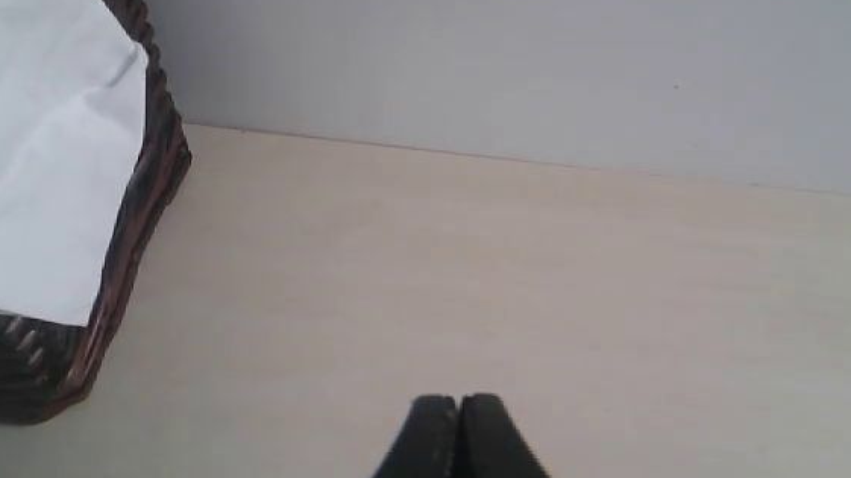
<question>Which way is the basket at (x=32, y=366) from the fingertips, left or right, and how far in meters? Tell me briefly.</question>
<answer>0.201 m left, approximately.</answer>
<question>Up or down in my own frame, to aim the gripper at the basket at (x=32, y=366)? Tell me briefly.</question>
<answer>Shift down.</answer>
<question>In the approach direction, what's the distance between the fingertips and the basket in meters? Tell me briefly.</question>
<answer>About 0.222 m.</answer>
